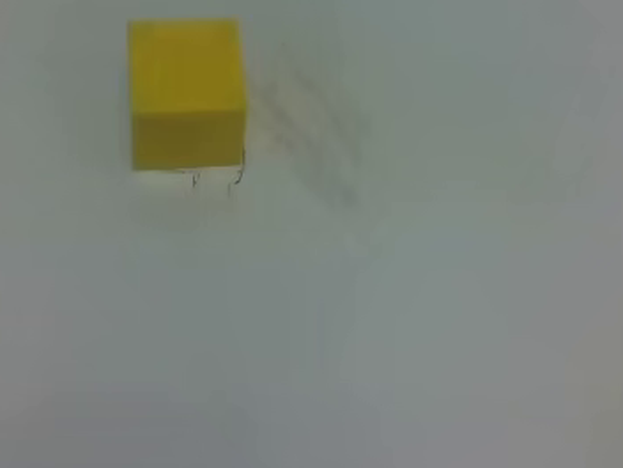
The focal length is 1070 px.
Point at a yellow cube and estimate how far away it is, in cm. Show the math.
Pixel: (184, 61)
Endpoints: (187, 20), (187, 167)
Apparent size = 167 - 20 = 147 px
True size ≈ 5.1 cm
Distance from the camera = focal length · true size / apparent size = 1070 · 5.1 / 147 = 37.1 cm
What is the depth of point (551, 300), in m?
0.37
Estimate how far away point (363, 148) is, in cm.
39.4
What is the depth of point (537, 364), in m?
0.35
